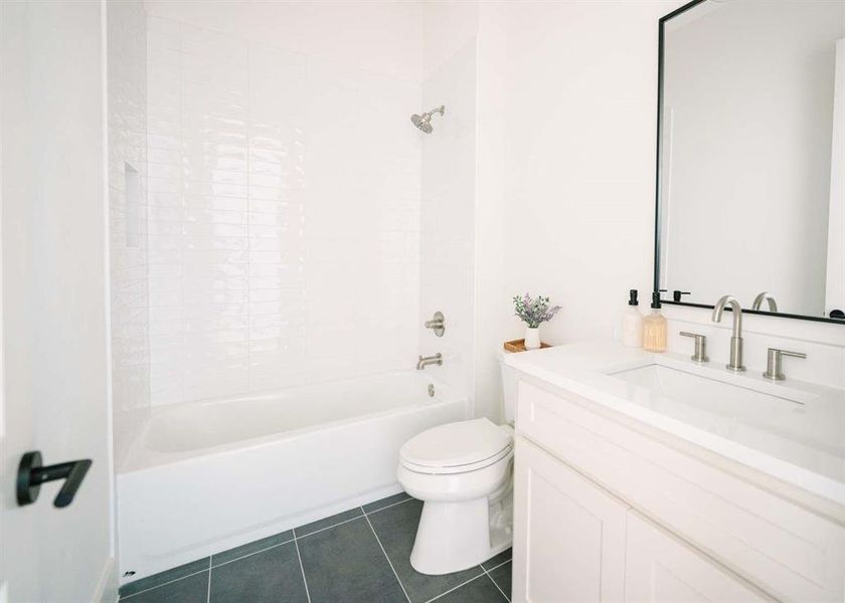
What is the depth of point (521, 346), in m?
1.88
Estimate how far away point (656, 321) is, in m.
1.28
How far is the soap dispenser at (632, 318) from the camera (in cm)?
133.5
